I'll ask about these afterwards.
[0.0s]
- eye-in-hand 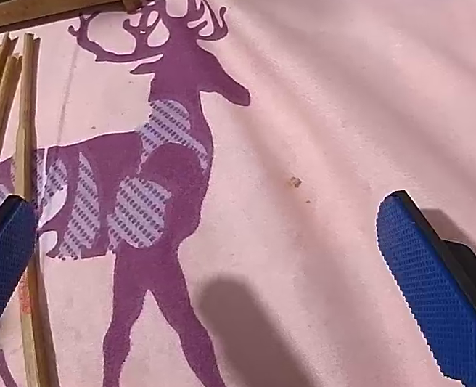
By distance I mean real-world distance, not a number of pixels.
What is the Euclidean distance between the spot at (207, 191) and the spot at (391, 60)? 9.0 centimeters
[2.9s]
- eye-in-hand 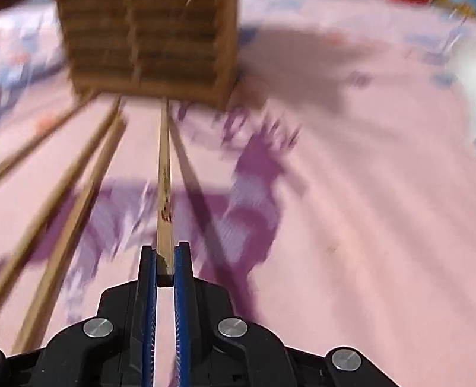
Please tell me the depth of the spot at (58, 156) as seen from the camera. 23.8 centimeters
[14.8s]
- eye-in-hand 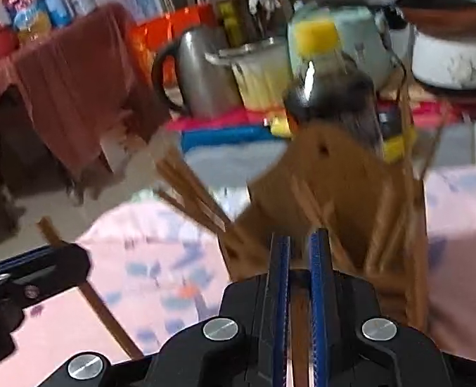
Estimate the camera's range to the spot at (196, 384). 7.0 centimeters
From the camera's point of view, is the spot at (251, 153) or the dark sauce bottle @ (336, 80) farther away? The spot at (251, 153)
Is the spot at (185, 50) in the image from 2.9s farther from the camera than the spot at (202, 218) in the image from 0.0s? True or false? True
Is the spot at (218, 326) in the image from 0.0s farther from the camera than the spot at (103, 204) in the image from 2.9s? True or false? False
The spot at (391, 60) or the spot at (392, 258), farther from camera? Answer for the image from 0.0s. The spot at (391, 60)
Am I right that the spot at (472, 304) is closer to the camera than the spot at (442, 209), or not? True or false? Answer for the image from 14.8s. True
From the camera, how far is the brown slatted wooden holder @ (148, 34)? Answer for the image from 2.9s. 25.1 centimeters
